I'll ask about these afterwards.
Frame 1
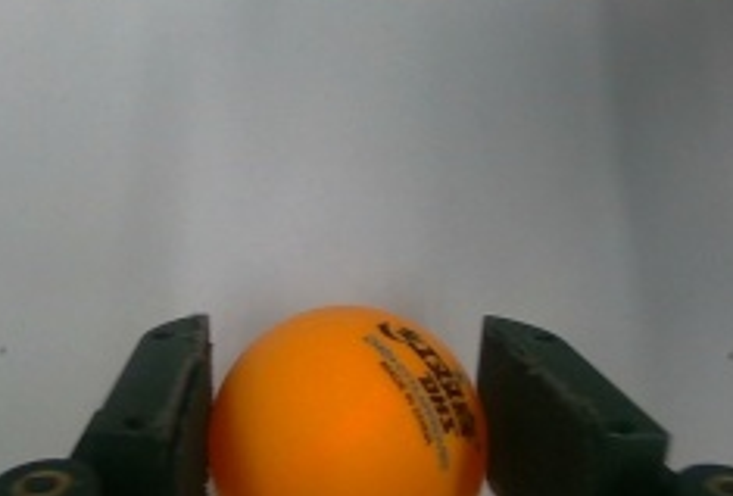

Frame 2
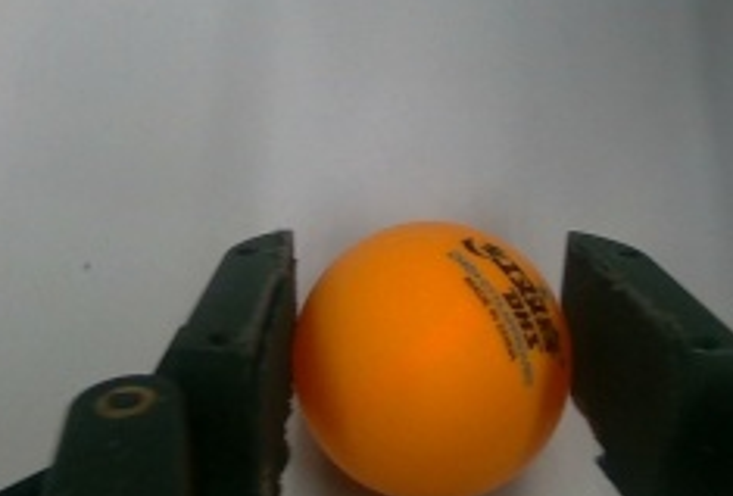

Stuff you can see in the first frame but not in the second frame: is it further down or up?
up
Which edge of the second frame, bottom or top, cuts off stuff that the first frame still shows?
top
